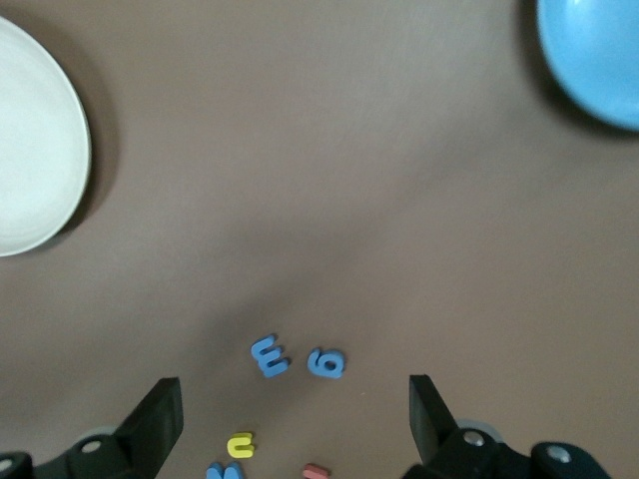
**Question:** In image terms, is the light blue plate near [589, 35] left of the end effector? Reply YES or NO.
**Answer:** NO

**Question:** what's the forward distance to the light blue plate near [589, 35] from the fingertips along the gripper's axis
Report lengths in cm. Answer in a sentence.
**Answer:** Counting only the direction the gripper points, the light blue plate near [589, 35] is ahead of the jaw tips by 15.2 centimeters.

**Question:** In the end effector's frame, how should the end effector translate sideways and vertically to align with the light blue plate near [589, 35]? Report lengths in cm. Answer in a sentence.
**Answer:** The alignment correction needed for the light blue plate near [589, 35] in the gripper frame is 21.7 centimeters right and 20.1 centimeters up.

